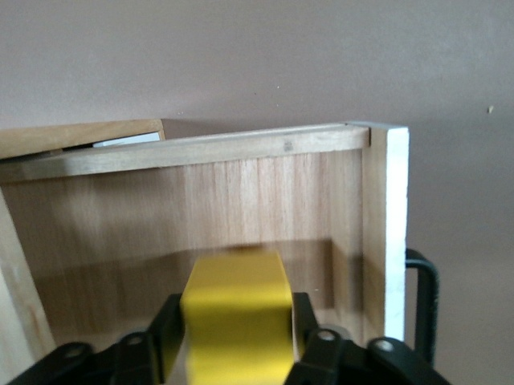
Q1. What's the spacing between the jaw tips and the small bright yellow cube at [235, 314]?
A1. 3.0 cm.

